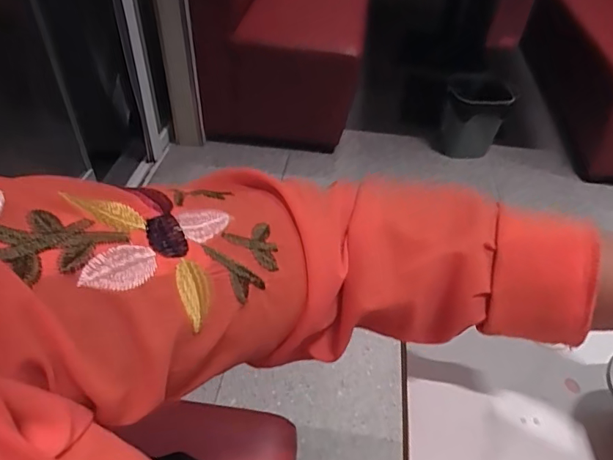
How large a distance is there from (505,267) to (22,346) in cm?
22.9

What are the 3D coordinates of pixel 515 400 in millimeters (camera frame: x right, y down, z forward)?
(156, 127, 356)

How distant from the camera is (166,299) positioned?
0.198 meters

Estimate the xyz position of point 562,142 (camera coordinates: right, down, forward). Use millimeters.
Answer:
(910, -312, 1703)

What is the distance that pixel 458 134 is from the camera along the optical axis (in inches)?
65.88

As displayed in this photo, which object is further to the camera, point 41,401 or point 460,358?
point 460,358

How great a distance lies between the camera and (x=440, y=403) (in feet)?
1.151

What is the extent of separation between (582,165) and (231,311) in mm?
1823

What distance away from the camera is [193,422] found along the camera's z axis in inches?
25.73

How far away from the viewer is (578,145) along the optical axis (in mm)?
1689

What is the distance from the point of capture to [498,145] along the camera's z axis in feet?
5.785

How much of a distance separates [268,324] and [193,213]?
69mm

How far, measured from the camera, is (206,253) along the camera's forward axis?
0.703 ft

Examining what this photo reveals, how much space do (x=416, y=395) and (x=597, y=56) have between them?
5.228 feet

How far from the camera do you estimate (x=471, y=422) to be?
34.2cm

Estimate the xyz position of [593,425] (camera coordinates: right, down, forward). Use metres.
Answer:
(0.207, 0.141, 0.344)

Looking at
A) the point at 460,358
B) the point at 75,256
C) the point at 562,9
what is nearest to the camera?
the point at 75,256

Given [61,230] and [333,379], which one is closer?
[61,230]

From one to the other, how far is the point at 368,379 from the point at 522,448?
0.827 meters

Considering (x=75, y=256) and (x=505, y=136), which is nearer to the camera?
(x=75, y=256)

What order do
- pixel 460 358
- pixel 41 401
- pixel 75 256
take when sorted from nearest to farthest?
pixel 41 401 < pixel 75 256 < pixel 460 358

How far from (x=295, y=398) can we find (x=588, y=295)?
0.932 metres

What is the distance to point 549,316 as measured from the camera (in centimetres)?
25.9
